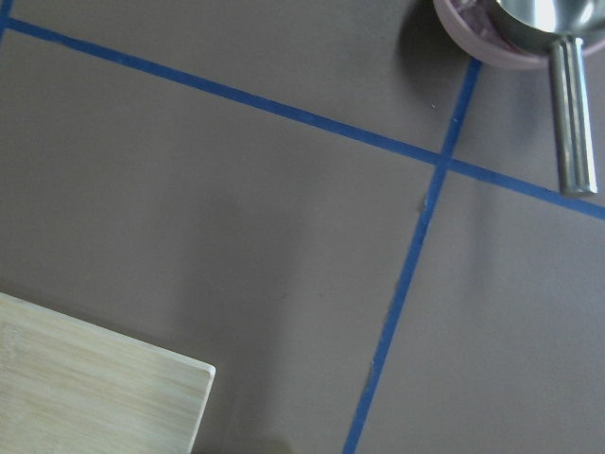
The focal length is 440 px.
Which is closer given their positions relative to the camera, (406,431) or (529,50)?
(529,50)

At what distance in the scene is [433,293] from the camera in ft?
1.212

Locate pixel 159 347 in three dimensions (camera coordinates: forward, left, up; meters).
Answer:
(0.373, 0.123, -0.104)

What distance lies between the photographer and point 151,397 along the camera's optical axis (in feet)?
1.194

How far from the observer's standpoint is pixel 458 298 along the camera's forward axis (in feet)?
1.210

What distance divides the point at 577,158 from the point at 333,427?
0.275 meters

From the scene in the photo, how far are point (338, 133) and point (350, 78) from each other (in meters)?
0.048

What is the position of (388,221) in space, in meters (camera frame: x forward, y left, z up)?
(0.371, -0.072, 0.003)

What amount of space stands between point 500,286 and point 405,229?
0.093 meters

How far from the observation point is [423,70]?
0.371 metres

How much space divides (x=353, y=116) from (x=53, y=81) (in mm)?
263

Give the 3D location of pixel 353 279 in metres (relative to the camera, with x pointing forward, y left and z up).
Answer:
(0.372, -0.042, -0.046)

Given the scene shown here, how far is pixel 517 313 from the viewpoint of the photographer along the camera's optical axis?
1.205 ft

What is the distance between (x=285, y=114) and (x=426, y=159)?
0.126 meters

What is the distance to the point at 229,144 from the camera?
376 mm

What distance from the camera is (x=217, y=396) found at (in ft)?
1.226

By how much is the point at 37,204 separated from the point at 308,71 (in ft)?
0.862

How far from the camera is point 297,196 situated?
0.374 metres

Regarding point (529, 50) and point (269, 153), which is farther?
point (269, 153)

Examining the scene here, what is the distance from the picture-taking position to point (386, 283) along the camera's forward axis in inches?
14.59
